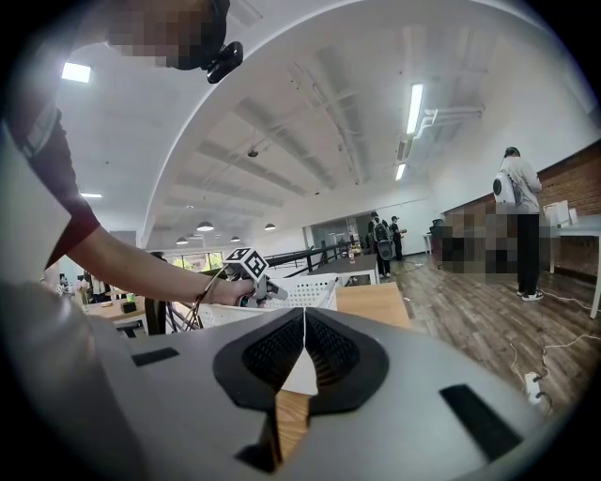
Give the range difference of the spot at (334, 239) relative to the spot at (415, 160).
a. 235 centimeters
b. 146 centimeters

a. 235 centimeters

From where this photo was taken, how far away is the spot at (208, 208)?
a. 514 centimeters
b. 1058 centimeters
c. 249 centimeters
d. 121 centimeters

a. 514 centimeters

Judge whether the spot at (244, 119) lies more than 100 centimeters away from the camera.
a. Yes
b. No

a. Yes

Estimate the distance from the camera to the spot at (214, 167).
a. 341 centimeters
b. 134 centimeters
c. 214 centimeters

a. 341 centimeters

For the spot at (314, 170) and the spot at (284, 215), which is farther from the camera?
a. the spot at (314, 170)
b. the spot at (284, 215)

b. the spot at (284, 215)

